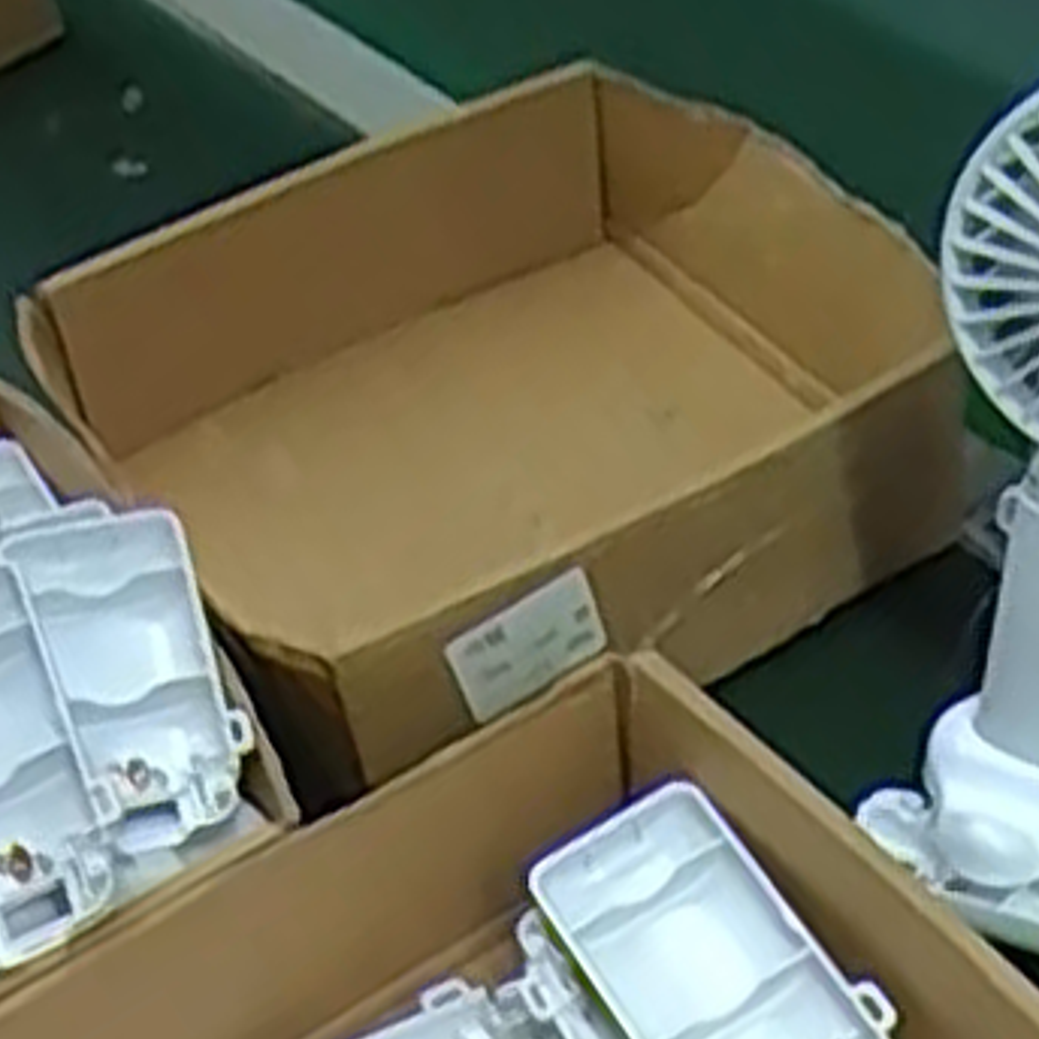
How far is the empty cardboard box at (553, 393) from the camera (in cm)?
59.6
